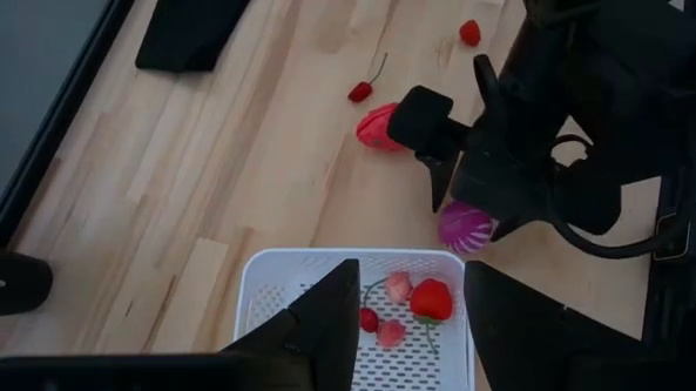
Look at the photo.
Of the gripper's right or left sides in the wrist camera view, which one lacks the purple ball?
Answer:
left
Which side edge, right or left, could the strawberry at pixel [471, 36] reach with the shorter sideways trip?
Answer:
right
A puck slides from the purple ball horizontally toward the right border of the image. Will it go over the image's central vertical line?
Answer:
no
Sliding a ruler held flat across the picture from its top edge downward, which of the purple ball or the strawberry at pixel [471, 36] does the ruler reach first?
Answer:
the strawberry
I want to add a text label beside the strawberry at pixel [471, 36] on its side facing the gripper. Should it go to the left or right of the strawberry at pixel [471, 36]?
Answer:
left
